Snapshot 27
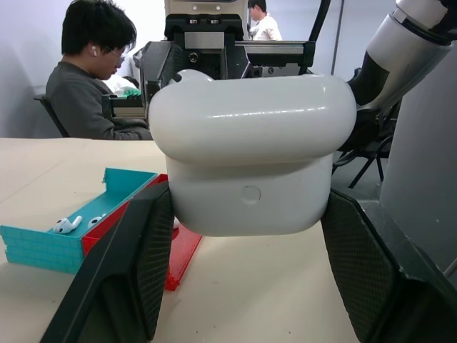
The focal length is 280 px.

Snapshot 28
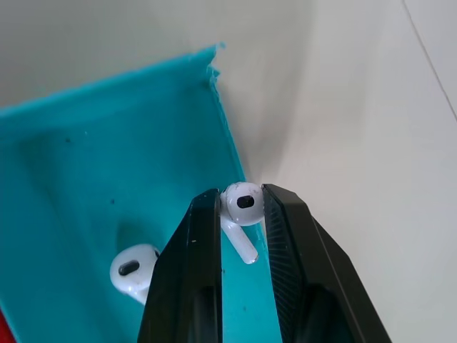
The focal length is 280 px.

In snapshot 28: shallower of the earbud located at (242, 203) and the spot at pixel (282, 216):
the spot at pixel (282, 216)
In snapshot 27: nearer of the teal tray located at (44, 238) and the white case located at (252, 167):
the white case
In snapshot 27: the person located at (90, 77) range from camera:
0.908 meters
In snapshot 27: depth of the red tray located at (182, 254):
0.270 meters
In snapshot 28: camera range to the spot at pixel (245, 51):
0.126 meters
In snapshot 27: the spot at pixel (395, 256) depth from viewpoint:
0.059 meters
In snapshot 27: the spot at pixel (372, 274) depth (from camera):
0.063 meters
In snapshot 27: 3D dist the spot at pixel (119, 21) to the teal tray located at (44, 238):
0.855 meters
